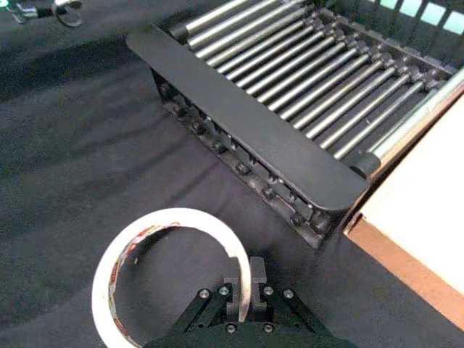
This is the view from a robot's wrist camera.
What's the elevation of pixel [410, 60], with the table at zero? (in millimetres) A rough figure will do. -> 16mm
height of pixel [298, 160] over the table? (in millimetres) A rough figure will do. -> 89mm
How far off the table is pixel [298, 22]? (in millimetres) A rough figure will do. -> 17mm
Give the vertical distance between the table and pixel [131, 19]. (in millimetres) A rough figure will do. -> 0mm
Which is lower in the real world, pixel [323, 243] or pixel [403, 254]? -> pixel [323, 243]
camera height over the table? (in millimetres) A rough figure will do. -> 218mm
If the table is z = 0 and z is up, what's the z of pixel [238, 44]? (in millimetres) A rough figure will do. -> 31mm
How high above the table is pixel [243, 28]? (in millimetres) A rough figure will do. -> 46mm
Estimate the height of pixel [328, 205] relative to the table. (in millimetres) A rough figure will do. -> 89mm
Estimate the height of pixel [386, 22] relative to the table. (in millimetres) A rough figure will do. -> 37mm
